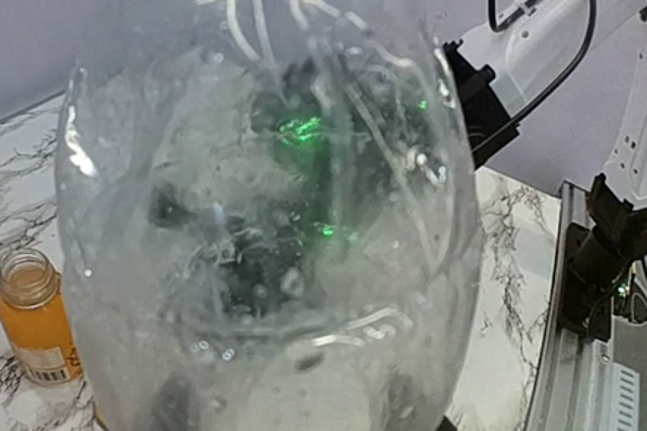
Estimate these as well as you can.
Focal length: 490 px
the white label at (46, 364) L-R distance from jaws:
0.174 m to the left.
TCP lateral offset to the bottle at (32, 313):
0.168 m to the left.
the bottle at (32, 313) forward separation from the fingertips along the approach axis:
0.147 m.
